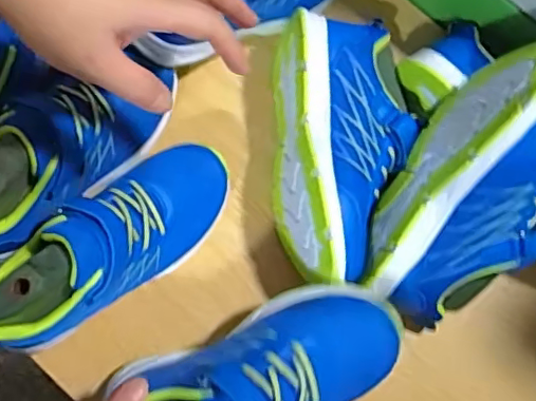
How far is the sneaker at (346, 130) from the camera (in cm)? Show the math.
Edge pixels: (346, 22), (346, 282)
Physical size across the line of sight ~ 21.7 cm
Apparent size = 282 - 22 = 260 px
Focal length ~ 600 px
Distance = focal length * physical size / apparent size = 600 * 21.7 / 260 = 50.1 cm
